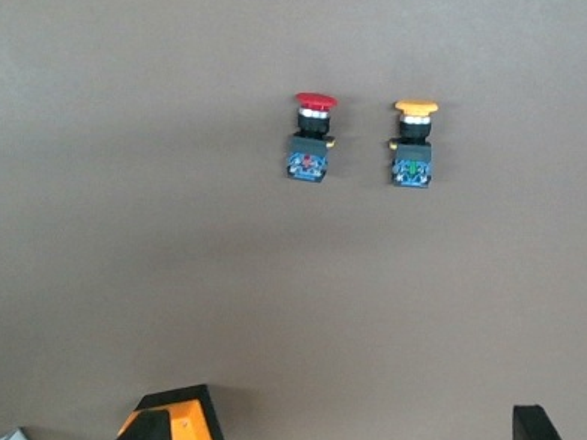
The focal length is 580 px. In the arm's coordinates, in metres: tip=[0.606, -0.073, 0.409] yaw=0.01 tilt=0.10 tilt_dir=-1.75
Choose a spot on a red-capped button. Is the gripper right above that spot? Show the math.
Red-capped button: pixel (315, 101)
Where the gripper would land: (373, 178)
Error right in the image ≈ -0.050 m
Error up in the image ≈ 0.076 m
Image right, in the arm's axes = (cos(yaw), sin(yaw)) = (cos(0.01), sin(0.01)) = (1.000, 0.010)
Image up, in the arm's axes = (-sin(yaw), cos(yaw)) = (-0.010, 1.000)
Move = error right * image right + error up * image up = -0.050 * (1.000, 0.010) + 0.076 * (-0.010, 1.000) = (-0.051, 0.075) m
Goal = tip + move = (0.606, -0.073) + (-0.051, 0.075) = (0.555, 0.002) m
Length of the move = sqrt((-0.051)^2 + 0.075^2) = 0.091 m
Lined up (within 0.02 m)? 0.091 >= 0.02, so no
